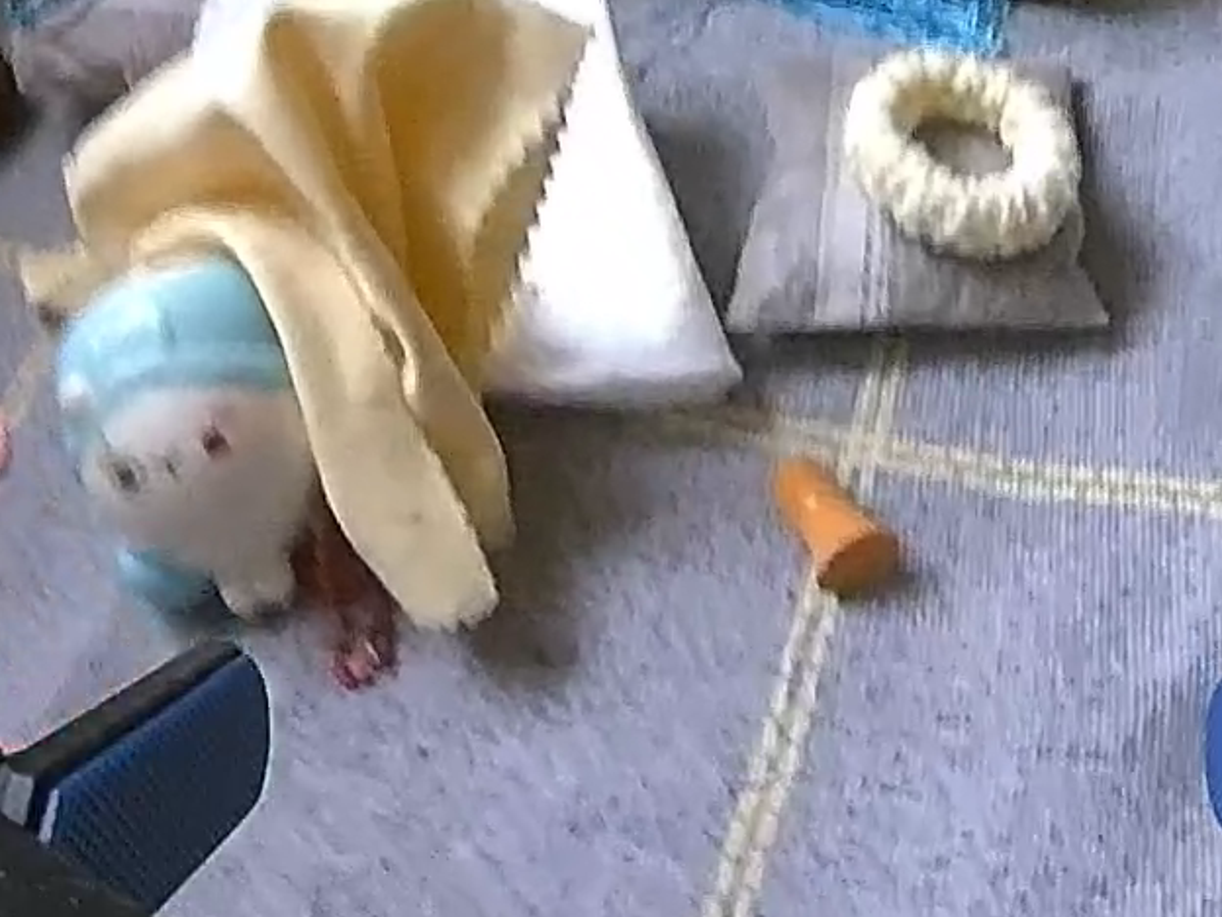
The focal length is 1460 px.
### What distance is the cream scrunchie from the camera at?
About 248 mm.

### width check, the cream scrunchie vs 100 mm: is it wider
No.

